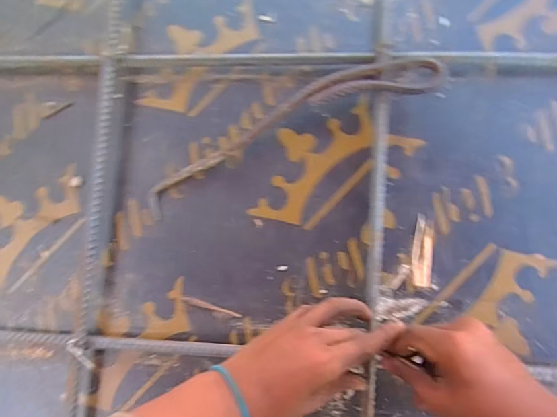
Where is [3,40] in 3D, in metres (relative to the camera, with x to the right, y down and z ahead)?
(-0.320, -0.196, 0.490)

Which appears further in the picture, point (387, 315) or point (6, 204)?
point (6, 204)

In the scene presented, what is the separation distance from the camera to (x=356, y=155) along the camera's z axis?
440 millimetres

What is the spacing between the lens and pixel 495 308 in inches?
16.50

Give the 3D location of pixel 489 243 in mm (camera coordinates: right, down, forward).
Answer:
(212, 35, 425)

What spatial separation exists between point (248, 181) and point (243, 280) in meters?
0.105

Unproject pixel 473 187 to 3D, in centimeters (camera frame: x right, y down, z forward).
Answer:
(20.0, -2.2, 43.2)

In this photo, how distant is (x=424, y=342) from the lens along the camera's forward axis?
327mm

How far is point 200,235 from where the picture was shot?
0.449 metres

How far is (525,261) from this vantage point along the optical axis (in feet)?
1.377

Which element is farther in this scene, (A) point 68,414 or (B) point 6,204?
(B) point 6,204

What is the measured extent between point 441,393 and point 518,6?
0.393 metres

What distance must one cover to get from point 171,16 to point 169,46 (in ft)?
0.112

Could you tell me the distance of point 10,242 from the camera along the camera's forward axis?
0.467 metres

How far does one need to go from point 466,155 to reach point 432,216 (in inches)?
2.87

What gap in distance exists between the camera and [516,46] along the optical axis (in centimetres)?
44.1

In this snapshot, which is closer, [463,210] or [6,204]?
[463,210]

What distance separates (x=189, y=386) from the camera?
1.033ft

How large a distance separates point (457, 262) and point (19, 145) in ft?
1.641

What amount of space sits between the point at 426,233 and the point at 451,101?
0.459ft

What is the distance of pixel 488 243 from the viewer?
1.396 feet
